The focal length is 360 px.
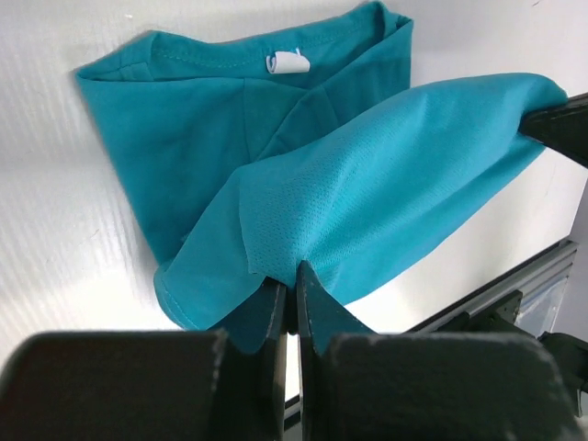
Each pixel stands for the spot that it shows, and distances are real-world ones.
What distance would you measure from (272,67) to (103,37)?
0.303 feet

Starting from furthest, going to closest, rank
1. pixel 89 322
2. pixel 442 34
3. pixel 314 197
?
pixel 442 34 > pixel 89 322 > pixel 314 197

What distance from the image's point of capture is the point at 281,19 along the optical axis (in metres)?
0.217

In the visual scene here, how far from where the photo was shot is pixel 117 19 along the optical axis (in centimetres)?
17.4

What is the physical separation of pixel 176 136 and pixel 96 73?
49mm

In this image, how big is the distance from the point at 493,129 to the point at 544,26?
0.923 ft

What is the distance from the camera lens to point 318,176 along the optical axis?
142 millimetres

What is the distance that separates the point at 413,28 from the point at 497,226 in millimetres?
300

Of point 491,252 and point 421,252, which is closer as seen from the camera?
point 421,252

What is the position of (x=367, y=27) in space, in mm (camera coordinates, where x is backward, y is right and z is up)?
(-250, 49, 139)

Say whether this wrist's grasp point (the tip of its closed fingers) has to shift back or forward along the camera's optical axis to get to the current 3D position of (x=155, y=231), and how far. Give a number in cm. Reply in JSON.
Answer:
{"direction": "forward", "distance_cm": 6.8}

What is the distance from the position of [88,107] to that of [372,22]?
0.193m

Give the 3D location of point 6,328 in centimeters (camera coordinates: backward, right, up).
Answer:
(-19.4, -15.8, -5.6)

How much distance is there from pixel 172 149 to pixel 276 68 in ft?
0.264

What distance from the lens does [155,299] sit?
0.774 feet

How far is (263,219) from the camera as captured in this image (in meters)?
0.134

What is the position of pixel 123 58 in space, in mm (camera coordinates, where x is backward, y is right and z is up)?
(-178, -86, 84)

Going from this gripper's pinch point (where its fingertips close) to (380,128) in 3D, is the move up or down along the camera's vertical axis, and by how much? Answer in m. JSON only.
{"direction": "up", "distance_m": 0.062}

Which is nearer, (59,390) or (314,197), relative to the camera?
(59,390)

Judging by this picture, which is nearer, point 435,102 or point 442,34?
point 435,102

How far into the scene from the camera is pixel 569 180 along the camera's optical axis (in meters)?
0.550

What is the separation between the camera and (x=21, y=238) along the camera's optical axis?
0.184m

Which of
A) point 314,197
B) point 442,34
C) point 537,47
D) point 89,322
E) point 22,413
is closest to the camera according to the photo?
point 22,413

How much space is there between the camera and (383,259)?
0.732 ft

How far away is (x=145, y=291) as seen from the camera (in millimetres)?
231

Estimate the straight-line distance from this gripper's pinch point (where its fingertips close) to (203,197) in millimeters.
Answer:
101

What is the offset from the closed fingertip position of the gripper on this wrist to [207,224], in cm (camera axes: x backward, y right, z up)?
(-1.9, -4.0, 1.8)
